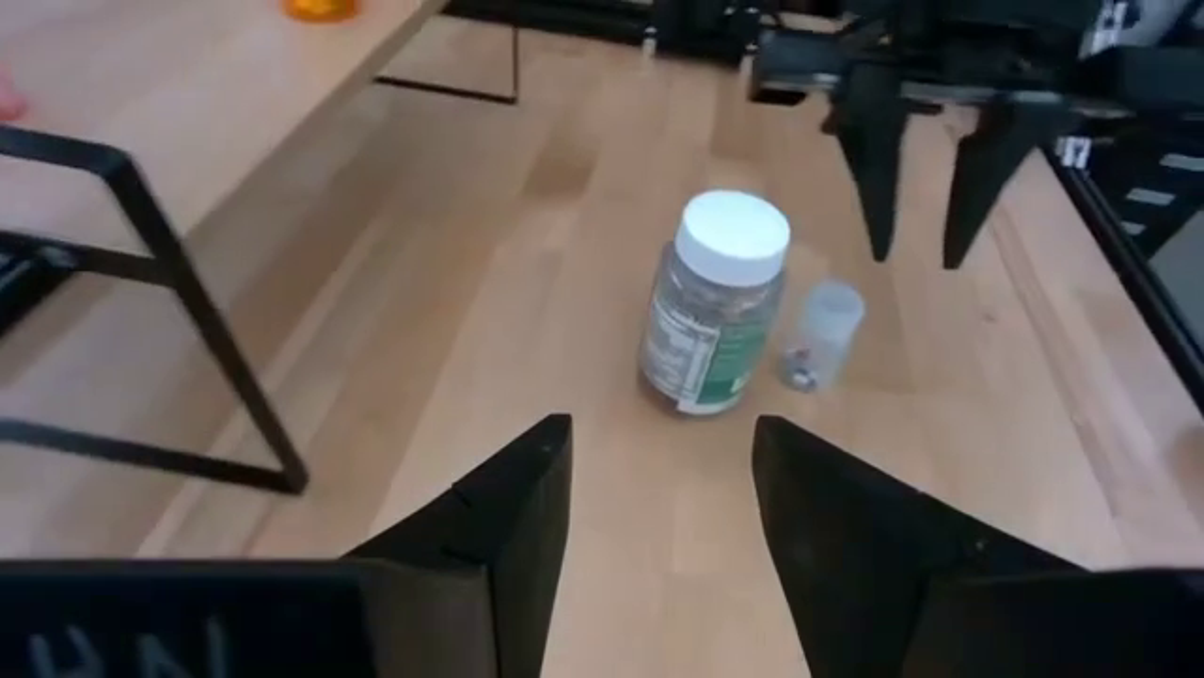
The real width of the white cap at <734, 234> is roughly 4.7 centimeters.
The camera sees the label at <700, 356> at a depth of 29.9 centimeters.
